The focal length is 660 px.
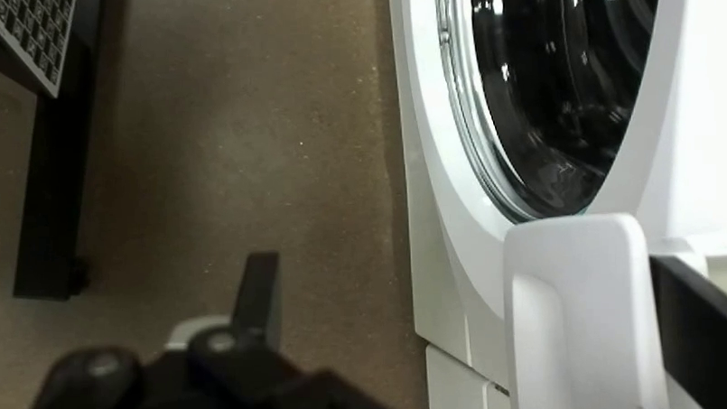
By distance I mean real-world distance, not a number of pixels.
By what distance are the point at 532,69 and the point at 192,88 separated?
0.526 meters

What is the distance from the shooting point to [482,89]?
1.908ft

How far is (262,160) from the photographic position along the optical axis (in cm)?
93.4

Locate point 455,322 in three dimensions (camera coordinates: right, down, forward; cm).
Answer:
(10.1, 13.0, 73.6)

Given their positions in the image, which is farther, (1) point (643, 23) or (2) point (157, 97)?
(2) point (157, 97)

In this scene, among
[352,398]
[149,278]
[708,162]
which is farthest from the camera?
[149,278]

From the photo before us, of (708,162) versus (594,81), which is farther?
(594,81)

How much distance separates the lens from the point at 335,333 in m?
0.928

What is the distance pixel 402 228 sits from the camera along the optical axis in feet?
3.117

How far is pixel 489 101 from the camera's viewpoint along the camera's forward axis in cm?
57.7

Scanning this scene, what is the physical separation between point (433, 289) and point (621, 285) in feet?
2.177

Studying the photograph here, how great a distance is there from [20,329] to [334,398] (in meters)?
0.922

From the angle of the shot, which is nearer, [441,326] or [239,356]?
[239,356]

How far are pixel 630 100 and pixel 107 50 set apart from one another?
70.2cm

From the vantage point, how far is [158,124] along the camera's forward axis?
3.014 ft

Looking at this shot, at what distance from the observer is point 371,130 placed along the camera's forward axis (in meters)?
0.955

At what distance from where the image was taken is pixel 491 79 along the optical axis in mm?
584

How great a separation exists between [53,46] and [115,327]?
1.278 feet

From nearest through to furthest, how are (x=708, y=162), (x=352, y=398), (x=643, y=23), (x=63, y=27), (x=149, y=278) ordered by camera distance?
(x=352, y=398)
(x=708, y=162)
(x=643, y=23)
(x=63, y=27)
(x=149, y=278)

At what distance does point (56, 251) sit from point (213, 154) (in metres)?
0.242

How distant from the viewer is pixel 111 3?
0.920 m

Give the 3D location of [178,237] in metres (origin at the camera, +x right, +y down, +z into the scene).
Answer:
(-0.258, 0.045, 0.912)

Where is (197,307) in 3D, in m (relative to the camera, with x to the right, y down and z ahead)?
(-0.230, 0.143, 0.909)
